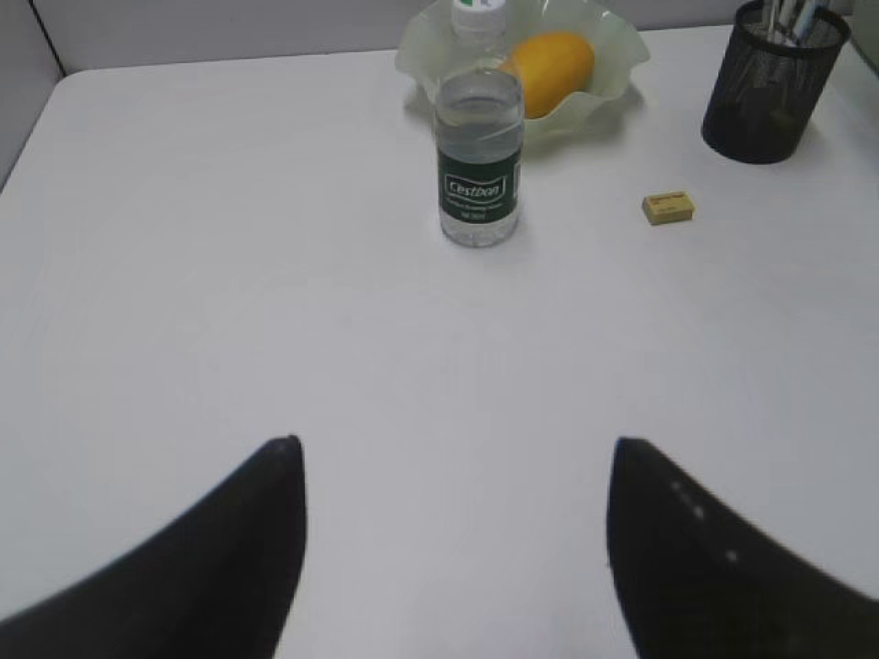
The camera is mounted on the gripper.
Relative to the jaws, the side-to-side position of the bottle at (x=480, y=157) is 1.9 centimetres to the right.
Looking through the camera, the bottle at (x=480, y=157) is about 42.7 centimetres away.
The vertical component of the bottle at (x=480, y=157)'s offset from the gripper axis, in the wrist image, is 1.2 centimetres up.
